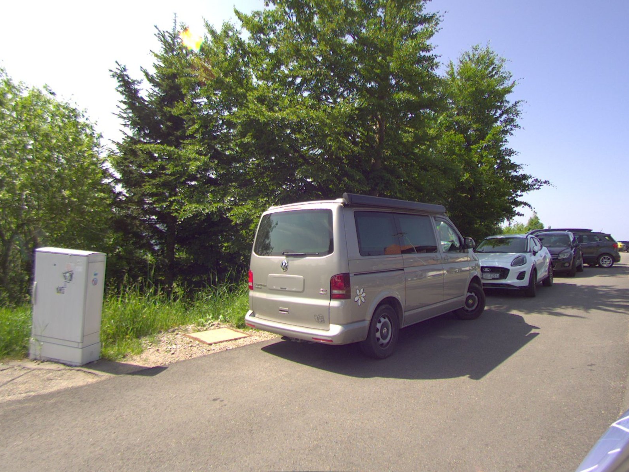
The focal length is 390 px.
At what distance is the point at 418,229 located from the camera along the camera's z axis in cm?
562

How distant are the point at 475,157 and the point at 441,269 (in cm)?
1117

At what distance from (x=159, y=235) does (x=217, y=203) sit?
4.85 m

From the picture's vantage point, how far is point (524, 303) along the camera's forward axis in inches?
337

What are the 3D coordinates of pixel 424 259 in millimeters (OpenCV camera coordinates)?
(1590, 331, 5660)

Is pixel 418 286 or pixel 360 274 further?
pixel 418 286

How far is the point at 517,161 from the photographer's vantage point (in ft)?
61.4

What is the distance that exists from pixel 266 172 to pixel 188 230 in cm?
328

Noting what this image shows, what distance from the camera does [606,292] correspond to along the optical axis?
986 centimetres

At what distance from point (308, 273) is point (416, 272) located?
172 centimetres

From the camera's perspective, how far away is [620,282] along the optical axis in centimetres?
1173

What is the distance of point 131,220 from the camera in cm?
1109

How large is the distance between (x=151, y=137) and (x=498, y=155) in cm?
1481

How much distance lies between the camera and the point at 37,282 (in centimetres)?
478

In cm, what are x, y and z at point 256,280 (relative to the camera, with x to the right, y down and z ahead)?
(-81, 60, 543)

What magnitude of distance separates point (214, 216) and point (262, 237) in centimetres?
609

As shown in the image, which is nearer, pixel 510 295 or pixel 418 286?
pixel 418 286

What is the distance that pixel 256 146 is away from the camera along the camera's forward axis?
9.73 m

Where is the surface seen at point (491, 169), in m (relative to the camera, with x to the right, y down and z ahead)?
(6.89, -2.51, 15.29)

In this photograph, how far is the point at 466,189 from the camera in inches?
633

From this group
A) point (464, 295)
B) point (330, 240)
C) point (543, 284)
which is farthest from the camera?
point (543, 284)

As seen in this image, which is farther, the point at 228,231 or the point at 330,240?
the point at 228,231

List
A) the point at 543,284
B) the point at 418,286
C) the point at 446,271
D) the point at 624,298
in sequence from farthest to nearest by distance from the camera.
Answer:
the point at 543,284 > the point at 624,298 > the point at 446,271 > the point at 418,286
